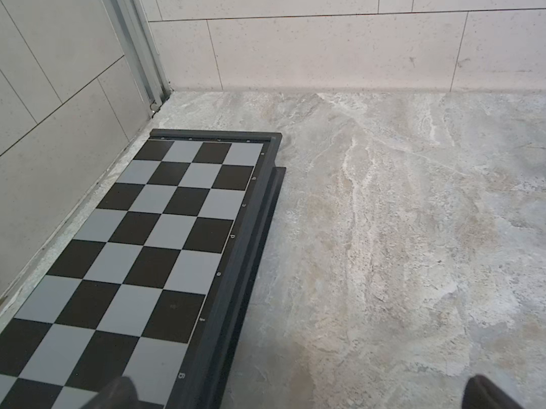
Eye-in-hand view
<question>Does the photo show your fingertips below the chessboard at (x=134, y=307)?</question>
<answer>yes</answer>
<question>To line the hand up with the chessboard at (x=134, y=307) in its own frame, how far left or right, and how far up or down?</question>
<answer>9.4 centimeters left, 5.1 centimeters down</answer>
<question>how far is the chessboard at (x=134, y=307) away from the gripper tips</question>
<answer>around 13.2 centimeters</answer>
